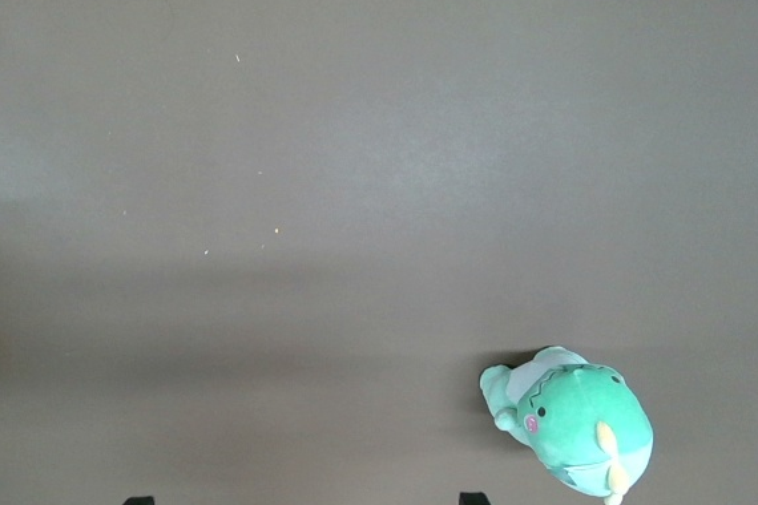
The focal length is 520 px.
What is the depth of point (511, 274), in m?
0.560
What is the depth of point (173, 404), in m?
0.603
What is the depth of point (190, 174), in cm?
54.9
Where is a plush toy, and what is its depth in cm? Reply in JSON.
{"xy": [561, 404], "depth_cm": 42.6}
